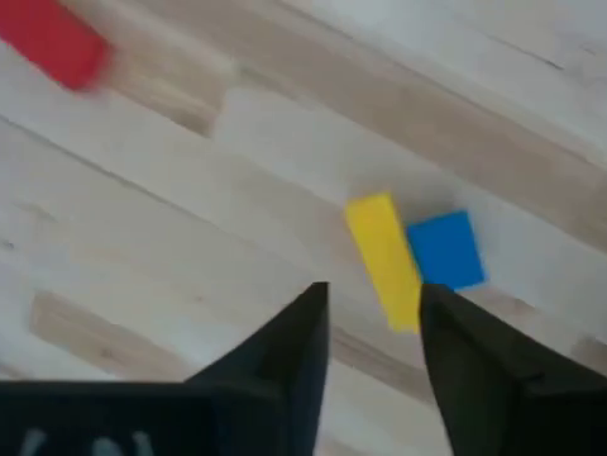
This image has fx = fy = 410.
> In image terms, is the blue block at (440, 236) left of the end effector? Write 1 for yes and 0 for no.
0
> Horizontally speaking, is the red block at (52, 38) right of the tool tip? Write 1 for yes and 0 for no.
0
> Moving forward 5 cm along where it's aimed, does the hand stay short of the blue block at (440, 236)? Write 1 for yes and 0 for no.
1
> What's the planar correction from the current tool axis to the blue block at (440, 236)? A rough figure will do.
right by 0.04 m and down by 0.02 m
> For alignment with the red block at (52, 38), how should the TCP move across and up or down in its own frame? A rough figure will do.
left by 0.16 m and up by 0.07 m
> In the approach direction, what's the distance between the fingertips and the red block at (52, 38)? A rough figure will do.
0.13 m
